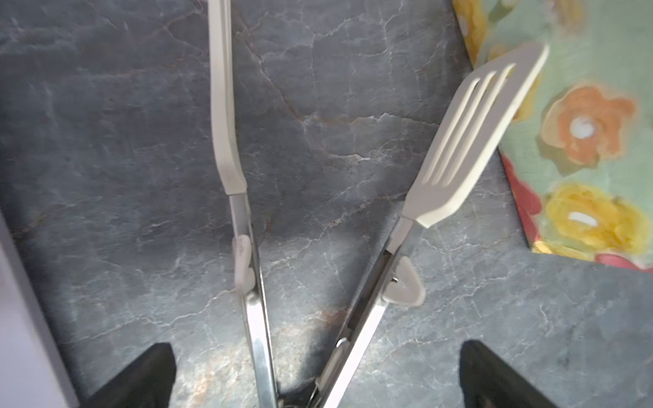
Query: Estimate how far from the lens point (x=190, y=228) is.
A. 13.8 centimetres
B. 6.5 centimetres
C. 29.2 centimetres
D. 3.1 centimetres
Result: A
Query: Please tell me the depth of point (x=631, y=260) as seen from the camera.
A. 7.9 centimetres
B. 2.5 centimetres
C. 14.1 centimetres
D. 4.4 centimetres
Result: C
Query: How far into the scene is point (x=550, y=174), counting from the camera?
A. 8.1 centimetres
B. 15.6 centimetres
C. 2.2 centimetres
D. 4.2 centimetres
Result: B
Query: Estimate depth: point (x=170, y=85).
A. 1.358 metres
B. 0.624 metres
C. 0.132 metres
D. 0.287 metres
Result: C
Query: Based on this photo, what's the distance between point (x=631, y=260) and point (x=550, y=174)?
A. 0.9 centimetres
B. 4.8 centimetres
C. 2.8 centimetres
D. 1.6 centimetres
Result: B
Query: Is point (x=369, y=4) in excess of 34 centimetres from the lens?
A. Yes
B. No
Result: B
